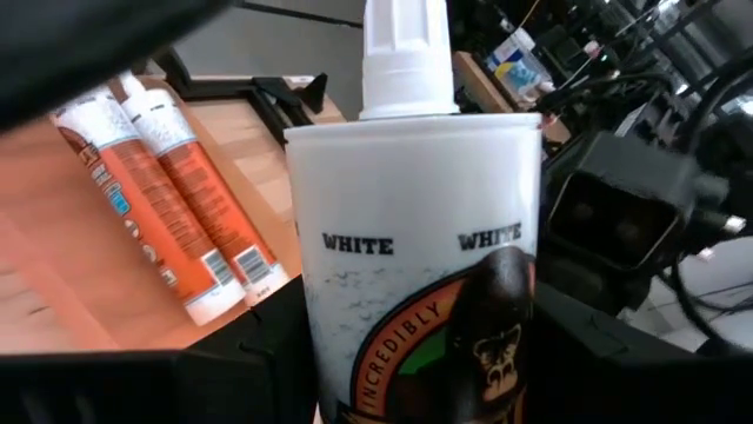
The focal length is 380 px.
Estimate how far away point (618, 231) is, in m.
0.168
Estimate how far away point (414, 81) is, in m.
0.070
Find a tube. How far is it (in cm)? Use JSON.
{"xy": [100, 134], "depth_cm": 29.7}
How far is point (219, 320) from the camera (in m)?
0.334
